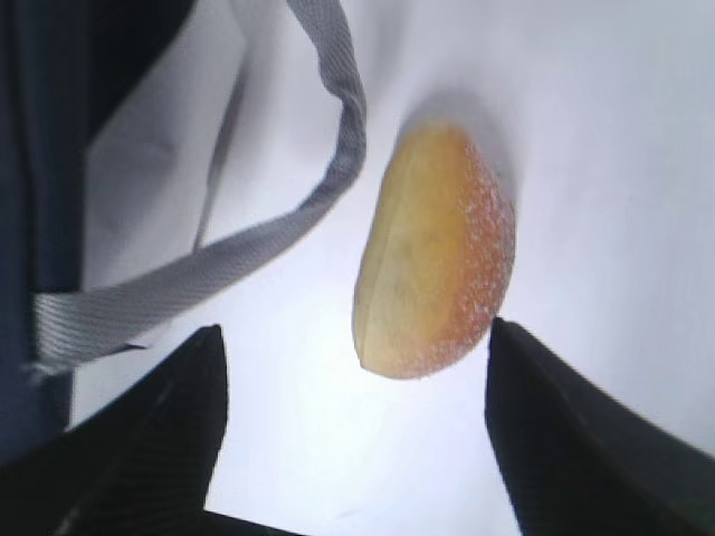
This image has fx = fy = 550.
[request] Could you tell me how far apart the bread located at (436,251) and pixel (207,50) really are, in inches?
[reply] 5.8 inches
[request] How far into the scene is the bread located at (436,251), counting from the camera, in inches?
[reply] 8.4 inches
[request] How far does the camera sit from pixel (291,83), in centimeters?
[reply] 26.4 centimeters
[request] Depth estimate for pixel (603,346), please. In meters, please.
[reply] 0.277 meters
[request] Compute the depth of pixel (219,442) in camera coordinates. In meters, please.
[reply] 0.112 meters
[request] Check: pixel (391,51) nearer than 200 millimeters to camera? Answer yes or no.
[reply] no
